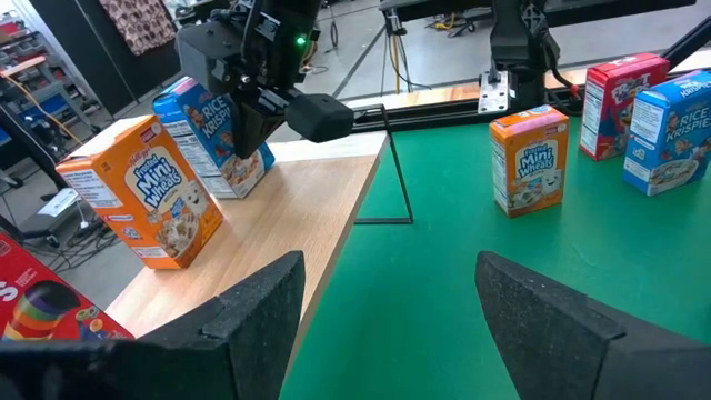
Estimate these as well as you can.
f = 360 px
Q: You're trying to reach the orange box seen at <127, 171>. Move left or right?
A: Left
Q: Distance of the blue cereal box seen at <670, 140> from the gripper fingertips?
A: 43.2 centimetres
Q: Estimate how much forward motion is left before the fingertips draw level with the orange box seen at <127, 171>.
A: 17.3 centimetres
